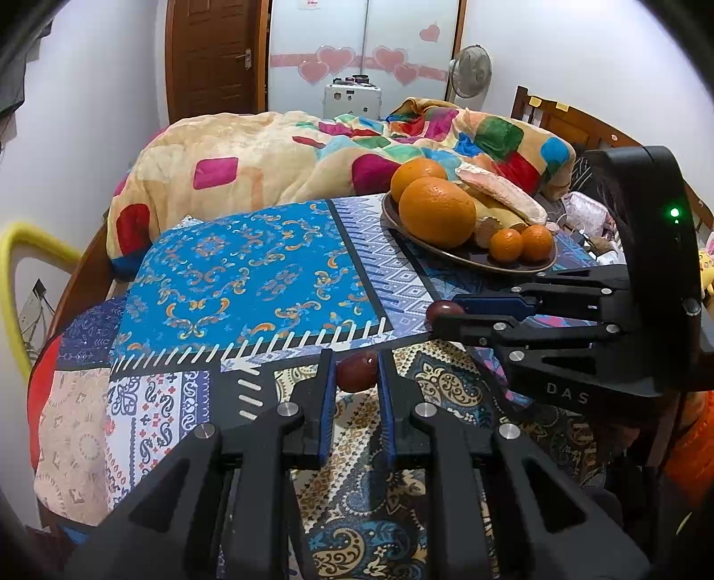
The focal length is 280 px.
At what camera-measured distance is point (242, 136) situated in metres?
0.580

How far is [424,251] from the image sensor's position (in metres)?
0.239

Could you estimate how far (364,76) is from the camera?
4.682ft

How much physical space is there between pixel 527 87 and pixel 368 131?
4.139 ft

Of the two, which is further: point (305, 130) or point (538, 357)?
point (305, 130)

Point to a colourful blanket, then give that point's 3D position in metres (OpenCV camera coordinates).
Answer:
(277,147), at (-0.167, -0.290, 0.500)

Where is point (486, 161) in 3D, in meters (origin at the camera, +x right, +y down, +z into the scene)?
(0.336, -0.331, 0.609)

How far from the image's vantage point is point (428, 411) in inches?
3.08

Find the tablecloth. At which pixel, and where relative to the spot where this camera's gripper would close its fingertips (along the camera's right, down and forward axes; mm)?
(250,272), offset (-87, -47, 80)

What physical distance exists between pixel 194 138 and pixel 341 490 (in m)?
0.694

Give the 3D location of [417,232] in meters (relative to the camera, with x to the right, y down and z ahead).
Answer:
(0.047, -0.043, 0.210)

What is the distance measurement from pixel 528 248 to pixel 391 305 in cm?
14.1

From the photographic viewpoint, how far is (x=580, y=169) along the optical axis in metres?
0.812

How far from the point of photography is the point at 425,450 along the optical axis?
6.7 cm

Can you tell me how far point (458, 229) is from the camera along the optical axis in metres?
0.200

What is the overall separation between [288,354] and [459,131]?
0.878 metres

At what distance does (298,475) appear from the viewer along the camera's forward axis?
103 mm

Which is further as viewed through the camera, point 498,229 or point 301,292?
point 498,229
